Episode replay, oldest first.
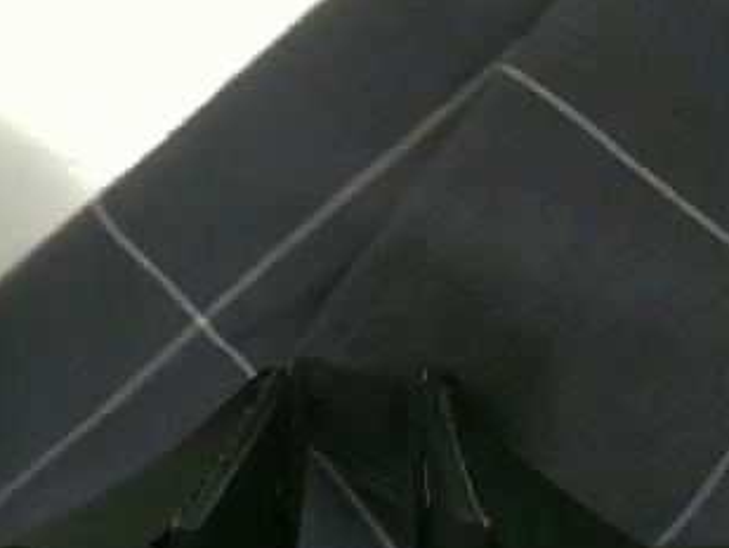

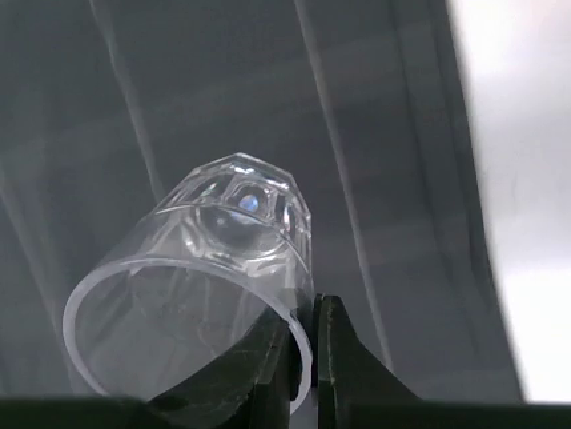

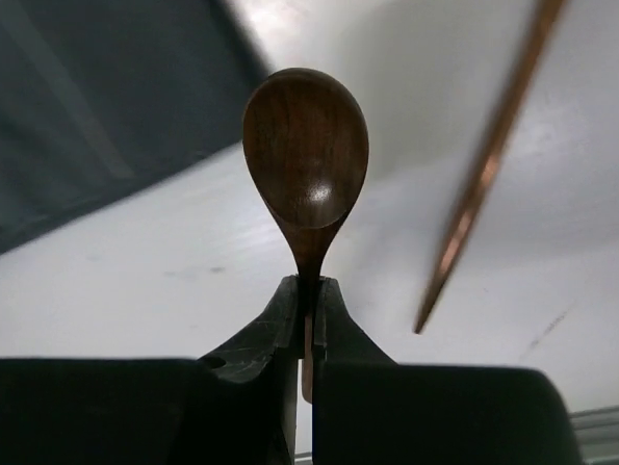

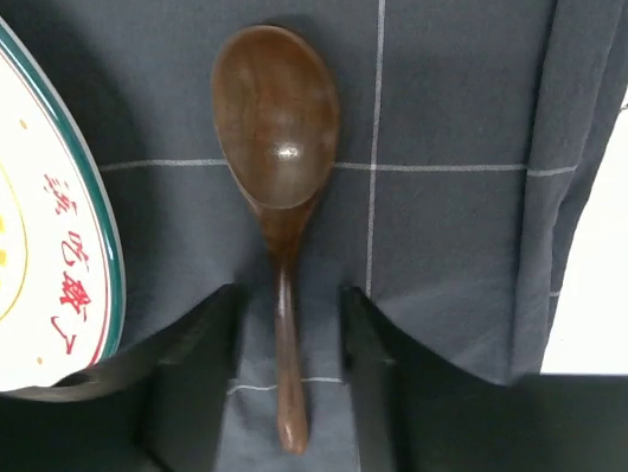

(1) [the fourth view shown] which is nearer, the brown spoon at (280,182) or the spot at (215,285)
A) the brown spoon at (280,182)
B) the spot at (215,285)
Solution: A
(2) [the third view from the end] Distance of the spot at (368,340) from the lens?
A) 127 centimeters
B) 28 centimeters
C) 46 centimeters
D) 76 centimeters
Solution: B
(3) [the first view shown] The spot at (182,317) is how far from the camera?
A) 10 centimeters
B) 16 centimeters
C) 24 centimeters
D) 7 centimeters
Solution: B
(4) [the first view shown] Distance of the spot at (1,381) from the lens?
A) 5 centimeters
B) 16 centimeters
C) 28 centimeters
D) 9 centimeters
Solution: B
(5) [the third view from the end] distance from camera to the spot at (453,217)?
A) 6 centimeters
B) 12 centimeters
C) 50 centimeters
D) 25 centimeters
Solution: D
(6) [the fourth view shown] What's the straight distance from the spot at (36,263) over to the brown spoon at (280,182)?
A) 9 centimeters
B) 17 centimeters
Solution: A
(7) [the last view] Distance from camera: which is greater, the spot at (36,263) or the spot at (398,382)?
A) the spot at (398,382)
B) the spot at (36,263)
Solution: B
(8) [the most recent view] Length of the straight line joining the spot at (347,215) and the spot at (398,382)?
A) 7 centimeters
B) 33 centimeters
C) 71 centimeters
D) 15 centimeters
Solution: A
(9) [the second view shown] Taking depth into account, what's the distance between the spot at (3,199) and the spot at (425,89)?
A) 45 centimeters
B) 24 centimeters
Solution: B
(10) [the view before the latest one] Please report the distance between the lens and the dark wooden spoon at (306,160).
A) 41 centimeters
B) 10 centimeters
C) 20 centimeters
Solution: B
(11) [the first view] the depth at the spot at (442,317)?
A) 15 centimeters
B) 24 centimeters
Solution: A
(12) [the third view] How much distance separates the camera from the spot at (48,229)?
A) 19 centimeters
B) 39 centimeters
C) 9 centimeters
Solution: A
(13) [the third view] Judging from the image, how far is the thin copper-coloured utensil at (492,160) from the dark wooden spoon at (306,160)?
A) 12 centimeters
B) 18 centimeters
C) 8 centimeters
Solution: C
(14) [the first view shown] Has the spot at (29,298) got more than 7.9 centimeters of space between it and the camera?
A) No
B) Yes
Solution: B
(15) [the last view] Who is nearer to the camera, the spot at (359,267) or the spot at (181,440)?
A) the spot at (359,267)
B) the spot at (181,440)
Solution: B
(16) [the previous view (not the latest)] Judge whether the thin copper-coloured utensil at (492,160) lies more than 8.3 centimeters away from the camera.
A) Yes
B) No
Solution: A
